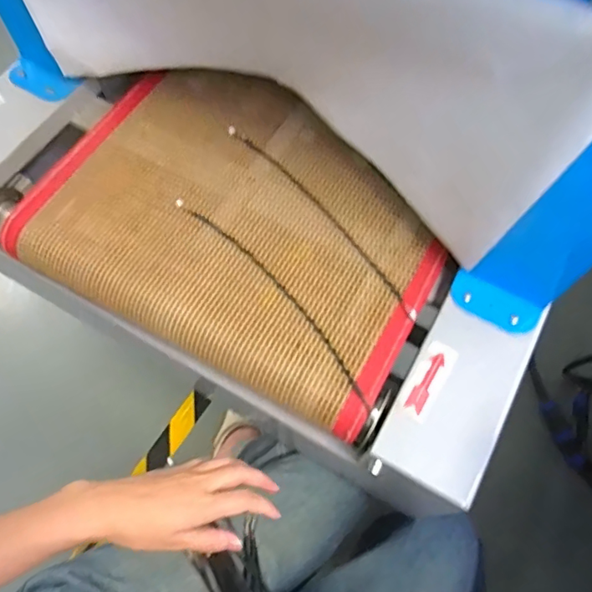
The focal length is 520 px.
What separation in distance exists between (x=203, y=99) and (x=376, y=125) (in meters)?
0.225

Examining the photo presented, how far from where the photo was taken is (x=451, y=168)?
1.350ft

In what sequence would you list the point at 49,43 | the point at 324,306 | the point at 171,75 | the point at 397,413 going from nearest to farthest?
the point at 397,413
the point at 324,306
the point at 49,43
the point at 171,75

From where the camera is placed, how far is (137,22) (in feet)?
1.549

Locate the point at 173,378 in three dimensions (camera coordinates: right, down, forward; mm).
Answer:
(-244, 164, 1035)

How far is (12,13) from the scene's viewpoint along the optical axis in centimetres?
52.5

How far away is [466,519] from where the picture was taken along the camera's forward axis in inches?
21.20

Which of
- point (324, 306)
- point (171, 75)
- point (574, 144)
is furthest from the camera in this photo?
point (171, 75)

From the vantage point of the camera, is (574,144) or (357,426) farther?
(357,426)

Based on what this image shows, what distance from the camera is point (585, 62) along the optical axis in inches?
10.84

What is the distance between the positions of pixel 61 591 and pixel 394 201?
1.529 feet

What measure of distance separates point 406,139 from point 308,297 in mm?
162

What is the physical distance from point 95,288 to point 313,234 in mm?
215

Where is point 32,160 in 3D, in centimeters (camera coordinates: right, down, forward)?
(-28.5, -14.6, 56.0)

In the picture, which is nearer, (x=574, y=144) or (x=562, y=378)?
(x=574, y=144)

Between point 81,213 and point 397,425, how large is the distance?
356mm

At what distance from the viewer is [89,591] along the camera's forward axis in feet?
1.412

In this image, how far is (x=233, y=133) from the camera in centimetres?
55.2

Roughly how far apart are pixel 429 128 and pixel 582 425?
2.770 ft

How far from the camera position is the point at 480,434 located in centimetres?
41.5

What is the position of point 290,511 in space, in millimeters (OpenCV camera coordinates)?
(-6, 219, 527)

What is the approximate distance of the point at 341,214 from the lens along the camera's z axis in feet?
1.721
